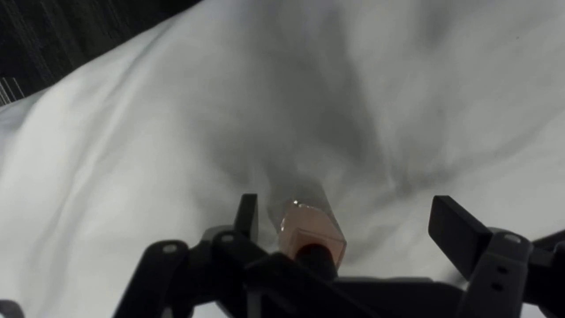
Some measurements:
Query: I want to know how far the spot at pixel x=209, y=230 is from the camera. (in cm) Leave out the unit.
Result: 18.5
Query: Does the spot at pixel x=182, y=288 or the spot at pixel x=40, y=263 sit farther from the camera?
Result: spot at pixel x=40, y=263
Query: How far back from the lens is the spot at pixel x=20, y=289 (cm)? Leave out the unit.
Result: 19.6
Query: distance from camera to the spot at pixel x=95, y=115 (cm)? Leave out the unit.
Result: 17.9
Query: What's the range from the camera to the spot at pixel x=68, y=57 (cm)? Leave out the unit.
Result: 101.7
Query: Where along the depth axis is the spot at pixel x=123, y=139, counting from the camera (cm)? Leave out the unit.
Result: 18.2
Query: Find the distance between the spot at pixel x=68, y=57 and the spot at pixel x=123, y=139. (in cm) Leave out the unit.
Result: 106.7
